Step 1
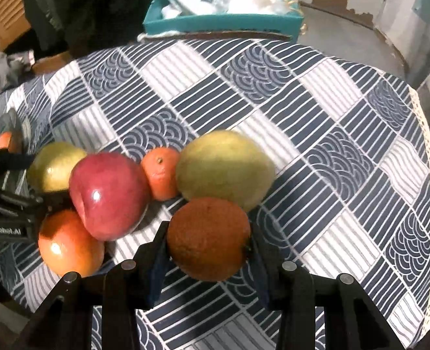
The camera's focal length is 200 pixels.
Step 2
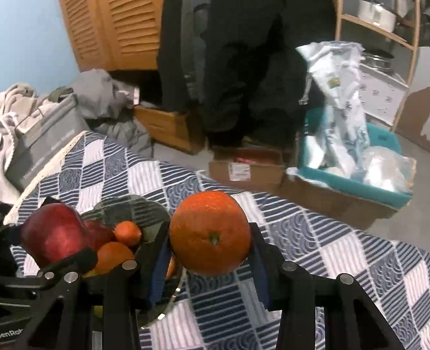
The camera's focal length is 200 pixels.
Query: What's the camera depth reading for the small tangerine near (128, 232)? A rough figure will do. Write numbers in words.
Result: thirty centimetres
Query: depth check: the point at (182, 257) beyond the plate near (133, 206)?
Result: no
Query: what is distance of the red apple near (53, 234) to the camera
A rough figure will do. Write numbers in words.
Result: eleven centimetres
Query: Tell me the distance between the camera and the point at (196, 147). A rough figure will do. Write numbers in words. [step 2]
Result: ninety-four centimetres
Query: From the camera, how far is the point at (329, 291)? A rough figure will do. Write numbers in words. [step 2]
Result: six centimetres
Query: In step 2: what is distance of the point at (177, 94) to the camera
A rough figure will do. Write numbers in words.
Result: sixty centimetres
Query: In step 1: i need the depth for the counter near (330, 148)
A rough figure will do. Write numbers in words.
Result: twenty centimetres
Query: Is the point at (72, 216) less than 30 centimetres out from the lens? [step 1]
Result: yes
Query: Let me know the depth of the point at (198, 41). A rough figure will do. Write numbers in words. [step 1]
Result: twenty-three centimetres
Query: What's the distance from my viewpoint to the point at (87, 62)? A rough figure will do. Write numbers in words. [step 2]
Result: eighty centimetres
